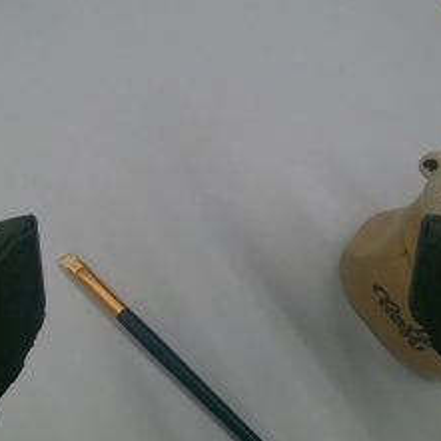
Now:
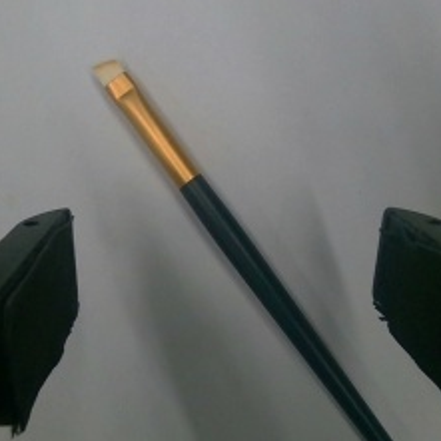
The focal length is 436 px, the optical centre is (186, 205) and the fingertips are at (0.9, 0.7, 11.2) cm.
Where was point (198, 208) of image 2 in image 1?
[128, 325]
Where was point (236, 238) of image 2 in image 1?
[153, 339]
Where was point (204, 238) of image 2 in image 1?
[134, 346]
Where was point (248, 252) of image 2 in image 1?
[162, 346]
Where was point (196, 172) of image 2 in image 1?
[124, 306]
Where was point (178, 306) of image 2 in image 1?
[123, 393]
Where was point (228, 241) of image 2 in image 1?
[150, 343]
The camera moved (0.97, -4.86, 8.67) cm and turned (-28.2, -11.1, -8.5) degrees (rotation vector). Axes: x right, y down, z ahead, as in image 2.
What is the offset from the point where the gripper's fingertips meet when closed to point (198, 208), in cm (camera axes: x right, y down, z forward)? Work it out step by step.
In image 1: (128, 325)
Lens distortion: small
Corrected for the turn = (128, 325) rotated by (28.2, 11.1, 8.5) degrees = (214, 102)
Shift in y = 102 - 208 = -106 px
Pixels from centre = 102 - 205 = -103 px
Depth = (focal length * move down - pixels from centre * move ahead) / shift = (436 * (-4.86) - (-103) * 8.67) / (-106) = (-2118.96 - (-893.01)) / (-106) = -1225.95 / (-106) = 11.6 cm
Right of the camera = (x - centre x) * depth / focal length = (198 - 186) * 11.6 / 436 = 0.3 cm
Down from the camera = (y - centre y) * depth / focal length = (208 - 205) * 11.6 / 436 = 0.1 cm
Offset = (right, down, depth) - fingertips = (0.3, 0.1, 11.6) - (0.9, 0.7, 11.2) = (-0.6, -0.6, 0.4) cm
Between the fingers? maybe
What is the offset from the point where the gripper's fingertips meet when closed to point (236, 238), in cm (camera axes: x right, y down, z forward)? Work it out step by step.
In image 1: (153, 339)
Lens distortion: small
Corrected for the turn = (153, 339) rotated by (28.2, 11.1, 8.5) degrees = (236, 120)
Shift in y = 120 - 238 = -118 px
Pixels from centre = 120 - 205 = -85 px
Depth = (focal length * move down - pixels from centre * move ahead) / shift = (436 * (-4.86) - (-85) * 8.67) / (-118) = (-2118.96 - (-736.95)) / (-118) = -1382.01 / (-118) = 11.7 cm
Right of the camera = (x - centre x) * depth / focal length = (236 - 186) * 11.7 / 436 = 1.3 cm
Down from the camera = (y - centre y) * depth / focal length = (238 - 205) * 11.7 / 436 = 0.9 cm
Offset = (right, down, depth) - fingertips = (1.3, 0.9, 11.7) - (0.9, 0.7, 11.2) = (0.4, 0.2, 0.5) cm
Between the fingers? yes
